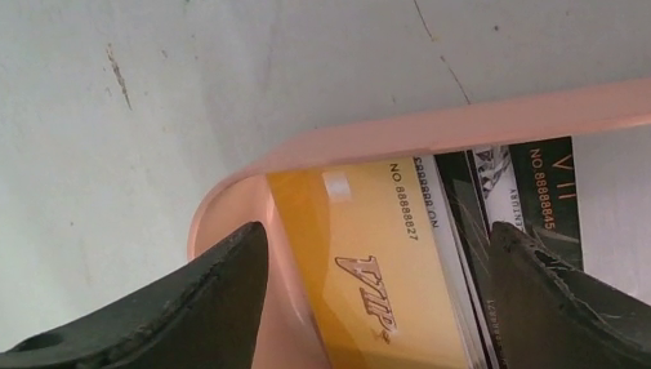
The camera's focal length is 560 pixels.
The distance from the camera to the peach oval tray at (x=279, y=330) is 203 mm.
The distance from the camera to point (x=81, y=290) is 265 mm.
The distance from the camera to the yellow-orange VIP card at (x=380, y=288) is 179 mm.
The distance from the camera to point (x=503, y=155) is 152 mm.
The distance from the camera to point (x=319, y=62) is 178 mm.
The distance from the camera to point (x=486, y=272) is 165 mm.
